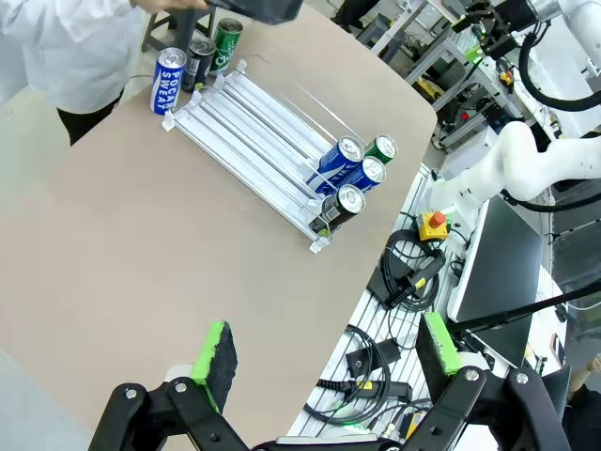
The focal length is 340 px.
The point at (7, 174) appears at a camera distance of 1.129 m.
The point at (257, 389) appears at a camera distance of 0.504 m.
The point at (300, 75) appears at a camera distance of 0.789 m.
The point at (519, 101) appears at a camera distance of 1.872 m.
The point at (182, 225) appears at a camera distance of 0.542 m.
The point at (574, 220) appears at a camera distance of 2.743 m.
